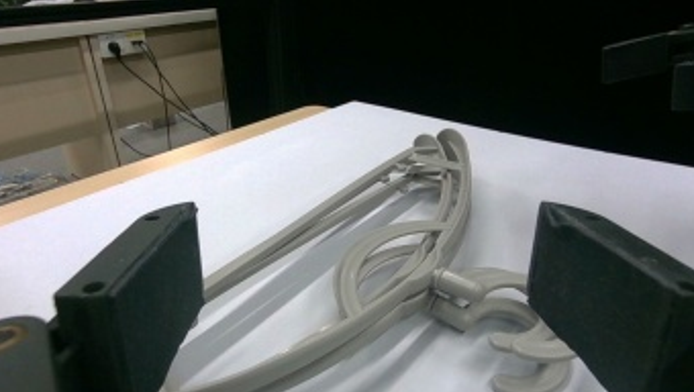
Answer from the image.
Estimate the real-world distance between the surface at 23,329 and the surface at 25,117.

170.2 centimetres.

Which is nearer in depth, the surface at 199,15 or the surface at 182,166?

The surface at 182,166.

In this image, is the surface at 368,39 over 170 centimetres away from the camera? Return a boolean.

False

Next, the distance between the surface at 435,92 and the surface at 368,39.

25.8 centimetres.

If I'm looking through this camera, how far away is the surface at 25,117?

140.3 centimetres.

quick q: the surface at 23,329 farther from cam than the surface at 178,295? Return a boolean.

False

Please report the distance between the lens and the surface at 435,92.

112.3 centimetres.

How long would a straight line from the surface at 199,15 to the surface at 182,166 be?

139.2 centimetres.

